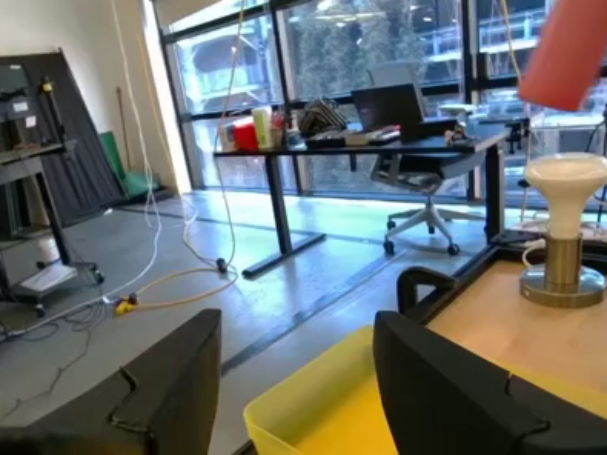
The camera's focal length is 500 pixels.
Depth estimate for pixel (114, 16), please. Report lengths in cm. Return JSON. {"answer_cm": 498.1}
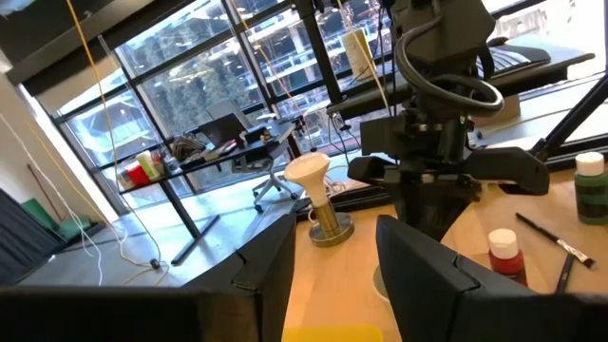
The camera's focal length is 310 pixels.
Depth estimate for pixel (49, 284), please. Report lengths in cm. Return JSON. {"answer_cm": 336.0}
